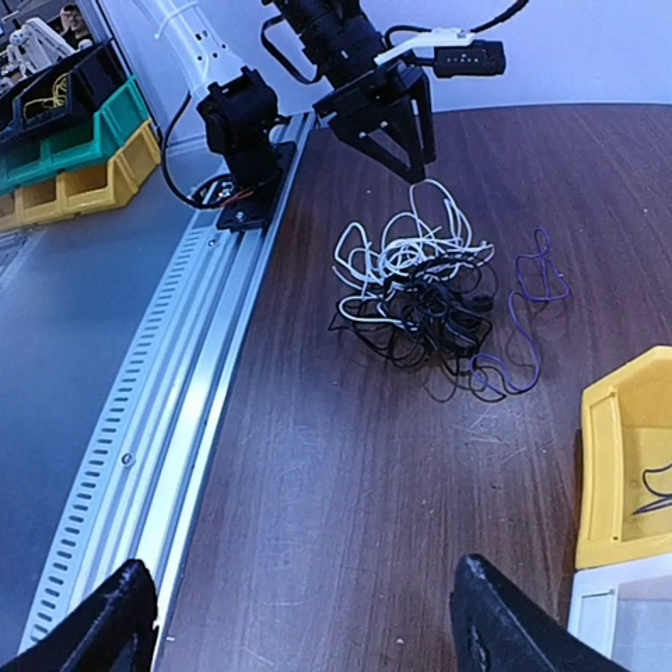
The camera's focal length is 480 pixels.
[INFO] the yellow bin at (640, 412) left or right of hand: right
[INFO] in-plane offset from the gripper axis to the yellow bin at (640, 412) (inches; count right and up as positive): 8.9, -2.5
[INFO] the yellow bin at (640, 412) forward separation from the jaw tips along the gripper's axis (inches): 6.0
